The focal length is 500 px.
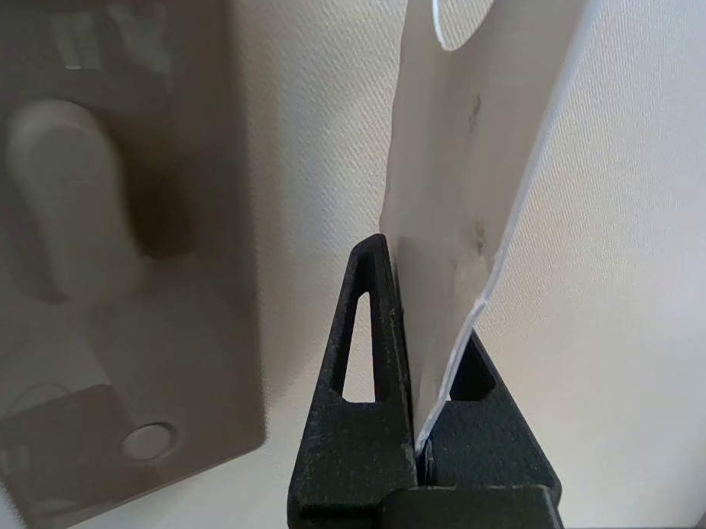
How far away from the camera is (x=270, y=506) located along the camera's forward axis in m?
0.214

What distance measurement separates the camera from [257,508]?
8.28 inches

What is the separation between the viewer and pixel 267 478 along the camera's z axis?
0.666 ft

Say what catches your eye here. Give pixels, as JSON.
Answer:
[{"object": "sign", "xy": [467, 144]}, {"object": "brown-grey backplate", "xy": [85, 336]}]

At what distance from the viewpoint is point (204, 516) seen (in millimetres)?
195
